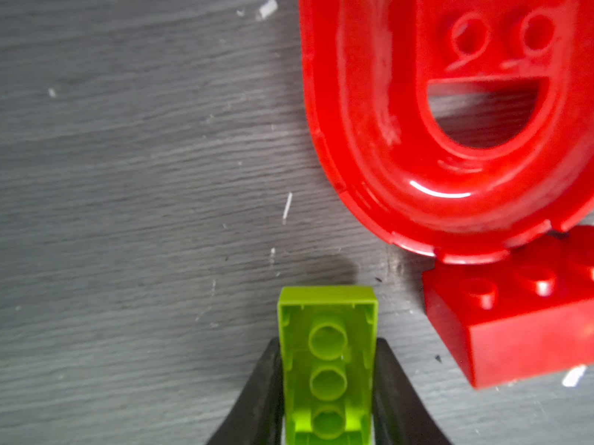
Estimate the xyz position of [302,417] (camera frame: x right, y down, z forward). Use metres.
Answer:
(0.003, 0.065, 0.092)

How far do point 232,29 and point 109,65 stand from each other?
0.040 meters

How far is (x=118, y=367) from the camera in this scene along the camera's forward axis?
110 millimetres

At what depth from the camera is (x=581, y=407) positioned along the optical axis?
3.88 inches

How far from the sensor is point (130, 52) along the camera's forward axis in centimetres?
8.1

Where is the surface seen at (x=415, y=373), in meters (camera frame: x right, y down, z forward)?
(0.050, 0.059, 0.101)

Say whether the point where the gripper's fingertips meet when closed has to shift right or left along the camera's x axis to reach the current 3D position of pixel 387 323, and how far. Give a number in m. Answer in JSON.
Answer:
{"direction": "right", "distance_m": 0.025}

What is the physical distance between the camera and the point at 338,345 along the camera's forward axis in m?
0.083

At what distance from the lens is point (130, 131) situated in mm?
87

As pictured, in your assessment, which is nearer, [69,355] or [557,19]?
[557,19]

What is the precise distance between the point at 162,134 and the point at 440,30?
8.6 cm

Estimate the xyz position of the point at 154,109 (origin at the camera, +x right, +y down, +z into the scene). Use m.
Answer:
(-0.045, -0.034, 0.085)

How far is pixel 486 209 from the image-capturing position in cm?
7.1

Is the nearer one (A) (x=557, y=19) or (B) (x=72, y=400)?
(A) (x=557, y=19)

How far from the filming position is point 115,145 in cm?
8.9

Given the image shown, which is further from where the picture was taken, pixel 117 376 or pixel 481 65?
pixel 117 376

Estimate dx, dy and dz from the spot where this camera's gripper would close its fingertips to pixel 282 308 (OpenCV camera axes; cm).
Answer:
(-1.5, -2.2, -1.3)

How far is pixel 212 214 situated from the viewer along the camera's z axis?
0.300 ft

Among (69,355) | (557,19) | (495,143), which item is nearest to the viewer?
(557,19)

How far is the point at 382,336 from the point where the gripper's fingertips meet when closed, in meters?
0.024

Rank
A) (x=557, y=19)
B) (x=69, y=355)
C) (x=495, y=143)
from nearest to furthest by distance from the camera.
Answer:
1. (x=557, y=19)
2. (x=495, y=143)
3. (x=69, y=355)

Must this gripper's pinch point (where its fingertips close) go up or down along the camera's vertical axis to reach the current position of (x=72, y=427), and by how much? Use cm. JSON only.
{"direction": "down", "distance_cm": 3.3}

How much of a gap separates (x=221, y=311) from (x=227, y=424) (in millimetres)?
43

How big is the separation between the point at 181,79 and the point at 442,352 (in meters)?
0.134

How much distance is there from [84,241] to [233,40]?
0.083 metres

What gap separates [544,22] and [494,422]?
0.464ft

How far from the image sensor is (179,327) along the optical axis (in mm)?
104
